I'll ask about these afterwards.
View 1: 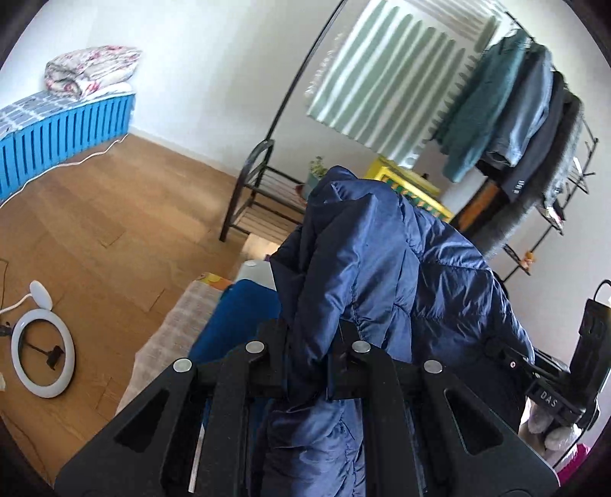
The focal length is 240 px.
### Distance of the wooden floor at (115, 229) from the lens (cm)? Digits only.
61.9

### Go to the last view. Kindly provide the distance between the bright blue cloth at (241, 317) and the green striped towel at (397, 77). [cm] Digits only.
76.0

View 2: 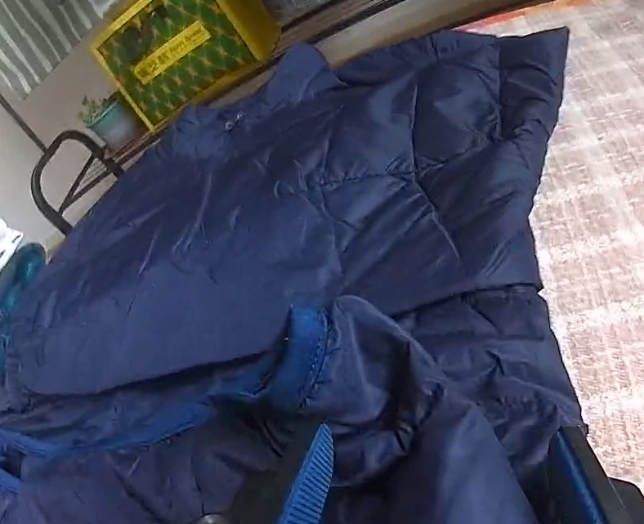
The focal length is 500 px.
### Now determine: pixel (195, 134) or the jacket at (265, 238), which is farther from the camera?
pixel (195, 134)

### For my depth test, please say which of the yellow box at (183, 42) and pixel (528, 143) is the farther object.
yellow box at (183, 42)

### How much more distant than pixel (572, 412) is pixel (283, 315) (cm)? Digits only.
9.1

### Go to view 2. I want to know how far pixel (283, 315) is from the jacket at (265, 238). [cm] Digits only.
5.8

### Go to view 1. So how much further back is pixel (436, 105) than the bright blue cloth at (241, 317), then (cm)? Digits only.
36.3

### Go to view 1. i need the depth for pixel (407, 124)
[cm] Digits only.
62.3

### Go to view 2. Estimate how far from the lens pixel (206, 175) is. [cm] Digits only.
40.1

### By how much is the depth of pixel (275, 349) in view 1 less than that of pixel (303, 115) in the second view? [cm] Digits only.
29.7

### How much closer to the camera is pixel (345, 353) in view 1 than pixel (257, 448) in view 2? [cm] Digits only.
11.1

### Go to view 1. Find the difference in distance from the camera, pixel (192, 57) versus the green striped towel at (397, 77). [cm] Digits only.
26.7

